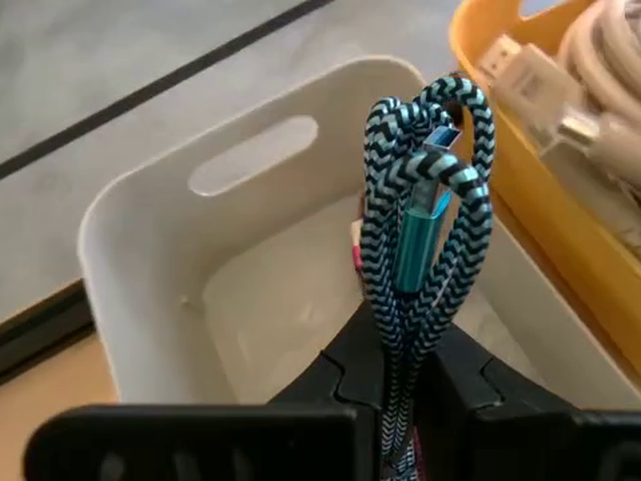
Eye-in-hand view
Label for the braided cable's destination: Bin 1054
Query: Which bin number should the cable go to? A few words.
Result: Bin 1054
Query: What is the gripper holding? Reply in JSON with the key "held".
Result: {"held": "teal and black braided cable"}
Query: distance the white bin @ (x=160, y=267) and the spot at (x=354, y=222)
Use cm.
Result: I'd say 9.4 cm.
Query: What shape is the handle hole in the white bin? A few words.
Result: elongated oval
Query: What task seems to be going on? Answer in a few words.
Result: sorting cables into bins
